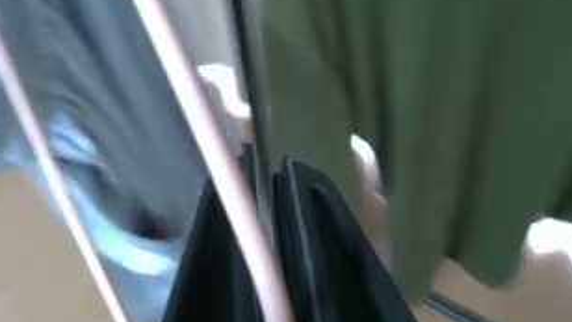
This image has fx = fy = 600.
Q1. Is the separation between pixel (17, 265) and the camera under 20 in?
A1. No

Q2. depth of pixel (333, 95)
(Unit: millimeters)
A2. 462 mm

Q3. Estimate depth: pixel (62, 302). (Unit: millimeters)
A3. 1212 mm

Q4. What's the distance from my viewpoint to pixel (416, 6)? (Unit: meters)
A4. 0.410 m

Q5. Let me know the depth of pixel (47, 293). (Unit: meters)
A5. 1.228 m

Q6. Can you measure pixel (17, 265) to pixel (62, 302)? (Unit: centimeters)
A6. 15.0 cm

